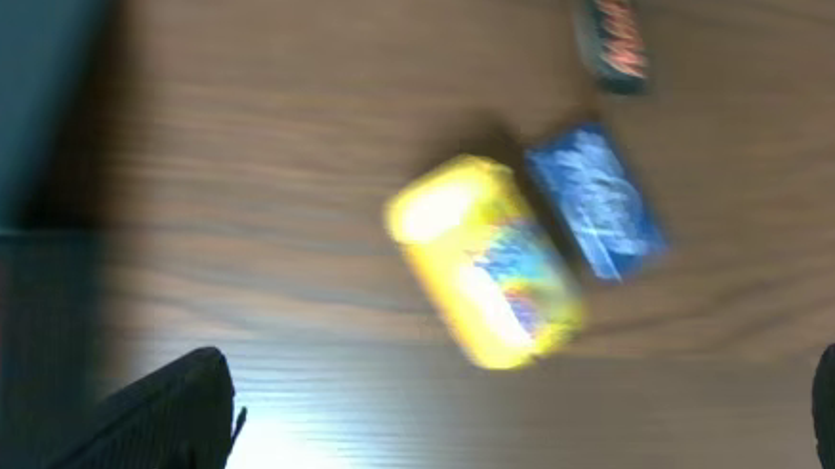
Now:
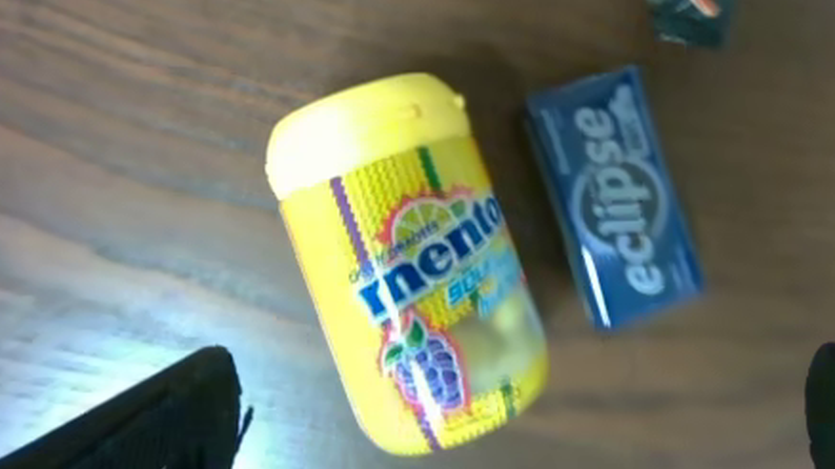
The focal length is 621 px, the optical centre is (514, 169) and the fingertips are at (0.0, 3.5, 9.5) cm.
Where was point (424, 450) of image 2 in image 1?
[520, 364]
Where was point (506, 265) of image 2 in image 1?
[549, 254]
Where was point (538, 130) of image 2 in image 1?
[534, 169]
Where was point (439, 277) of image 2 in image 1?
[510, 269]
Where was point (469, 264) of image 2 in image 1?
[527, 258]
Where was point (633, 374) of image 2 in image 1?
[638, 306]
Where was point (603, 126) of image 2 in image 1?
[575, 159]
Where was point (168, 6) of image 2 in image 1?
[305, 144]
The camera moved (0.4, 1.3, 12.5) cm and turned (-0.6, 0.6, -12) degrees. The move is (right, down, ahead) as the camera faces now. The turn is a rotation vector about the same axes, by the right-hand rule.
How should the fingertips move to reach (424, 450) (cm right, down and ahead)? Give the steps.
In image 1: (520, 364)
Lens distortion: small
With the camera's turn undone = (520, 364) rotated by (0.6, -0.6, 12) degrees = (474, 353)
Parallax in y = 353 - 450 = -97 px
Pixels from centre = 353 - 169 = 184 px
Depth = (focal length · move down - pixels from centre · move ahead) / parallax = (621 · 1.3 - 184 · 12.5) / (-97) = (807.3 - 2300) / (-97) = -1492.7 / (-97) = 15.4 cm
Right of the camera = (x - centre x) · depth / focal length = (424 - 514) · 15.4 / 621 = -2.2 cm
Down from the camera = (y - centre y) · depth / focal length = (450 - 169) · 15.4 / 621 = 7.0 cm
Offset = (right, down, depth) - fingertips = (-2.2, 7.0, 15.4) - (0.0, 3.5, 9.5) = (-2.2, 3.5, 5.9) cm
Would closing now pinch that exact spot? no
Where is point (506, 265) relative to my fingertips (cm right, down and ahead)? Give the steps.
In image 1: (549, 254)
Lens distortion: small, but the shift is too small to rely on once the turn is undone
Depth ≈ 17.1 cm
Right of the camera = (x - centre x) · depth / focal length = (506 - 514) · 17.1 / 621 = -0.2 cm
Down from the camera = (y - centre y) · depth / focal length = (265 - 169) · 17.1 / 621 = 2.6 cm
Offset = (right, down, depth) - fingertips = (-0.2, 2.6, 17.1) - (0.0, 3.5, 9.5) = (-0.2, -0.9, 7.6) cm
Would closing now pinch that exact spot? no
